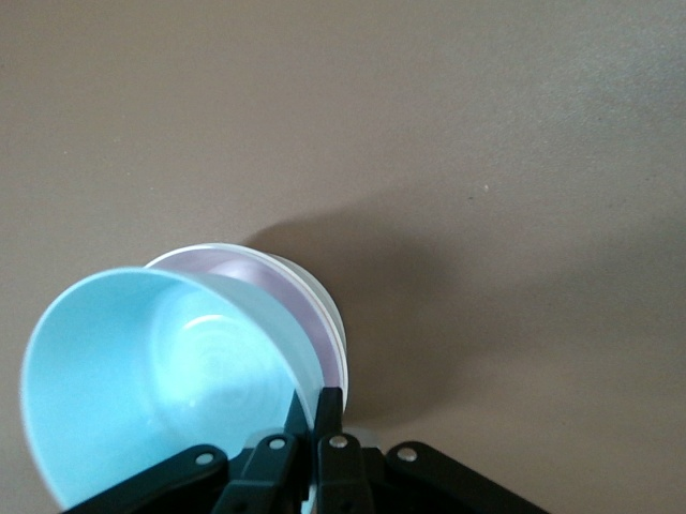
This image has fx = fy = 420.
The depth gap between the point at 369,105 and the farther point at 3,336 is 0.071 m.
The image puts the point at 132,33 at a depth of 0.231 m.
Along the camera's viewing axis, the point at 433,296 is 0.212 m out.
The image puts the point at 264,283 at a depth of 0.206 m.
